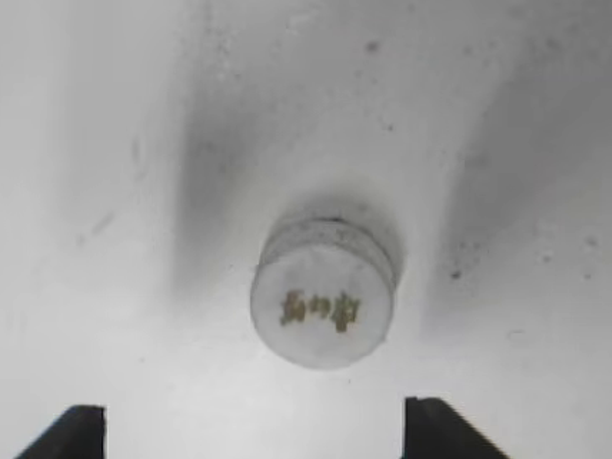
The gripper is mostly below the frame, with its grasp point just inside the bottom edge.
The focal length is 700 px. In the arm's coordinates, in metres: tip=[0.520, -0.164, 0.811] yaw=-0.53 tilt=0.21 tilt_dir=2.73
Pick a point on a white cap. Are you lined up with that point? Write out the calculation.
White cap: pixel (323, 289)
Going straight down, the gripper lands at: (286, 353)
Offset right in the picture ~ 0.008 m
Offset up in the picture ~ 0.021 m
Picture right, in the arm's axes = (cos(yaw), sin(yaw)) = (cos(-0.53), sin(-0.53)) = (0.863, -0.506)
Picture up, in the arm's axes = (-sin(yaw), cos(yaw)) = (0.506, 0.863)
Move = offset right * picture right + offset up * picture up = 0.008 * (0.863, -0.506) + 0.021 * (0.506, 0.863) = (0.018, 0.014) m
Target = tip + move = (0.520, -0.164) + (0.018, 0.014) = (0.538, -0.150) m
Length of the move = sqrt(0.018**2 + 0.014**2) = 0.023 m
Lined up (within 0.02 m)? 0.023 >= 0.02, so no
